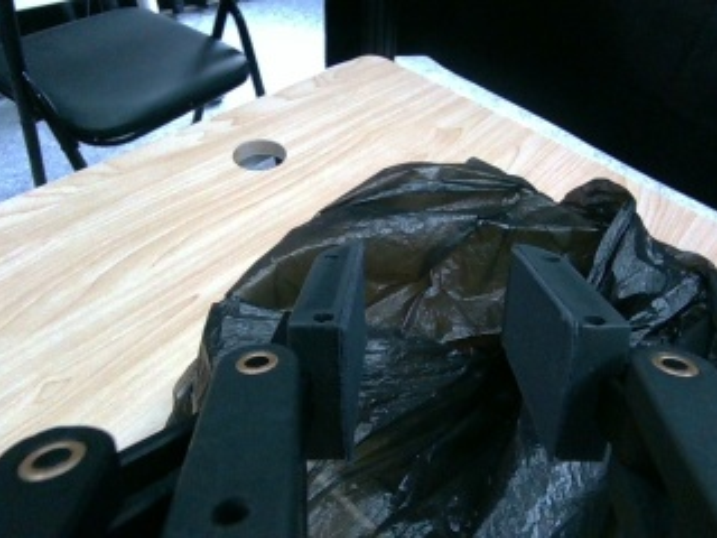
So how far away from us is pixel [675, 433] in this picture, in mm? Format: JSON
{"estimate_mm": 55}
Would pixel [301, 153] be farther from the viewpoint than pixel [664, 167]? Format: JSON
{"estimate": false}
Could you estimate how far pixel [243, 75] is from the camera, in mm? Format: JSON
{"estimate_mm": 967}
